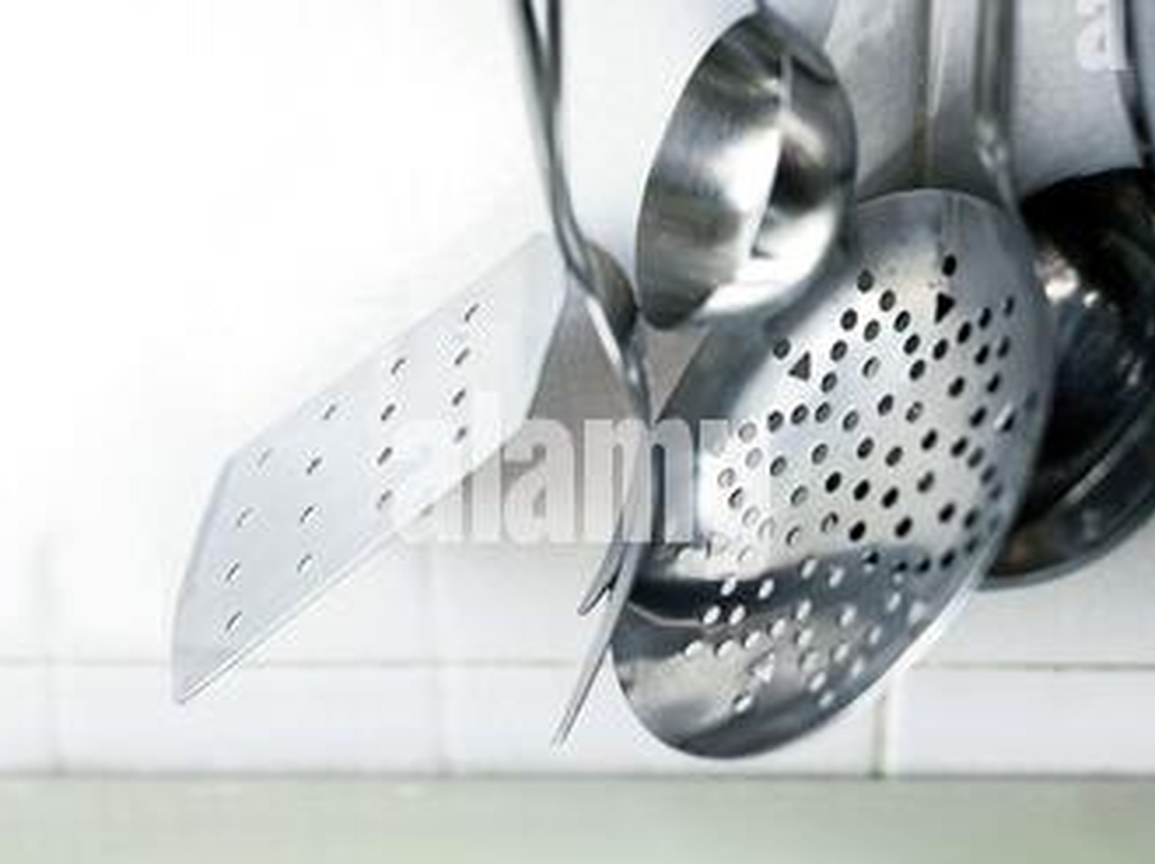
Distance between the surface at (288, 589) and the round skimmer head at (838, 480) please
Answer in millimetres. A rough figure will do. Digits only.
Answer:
102
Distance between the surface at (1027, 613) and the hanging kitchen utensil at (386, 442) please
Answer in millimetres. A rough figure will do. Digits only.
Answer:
133
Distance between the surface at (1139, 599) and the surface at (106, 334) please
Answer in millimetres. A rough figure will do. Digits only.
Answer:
207
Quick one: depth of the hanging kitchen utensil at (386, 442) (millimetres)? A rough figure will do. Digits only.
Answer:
573
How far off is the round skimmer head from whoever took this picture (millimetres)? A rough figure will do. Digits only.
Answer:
571
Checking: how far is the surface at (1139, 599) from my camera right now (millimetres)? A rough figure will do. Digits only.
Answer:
611
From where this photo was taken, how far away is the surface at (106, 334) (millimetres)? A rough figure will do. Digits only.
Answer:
602
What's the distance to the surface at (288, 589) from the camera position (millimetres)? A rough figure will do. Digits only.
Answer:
558
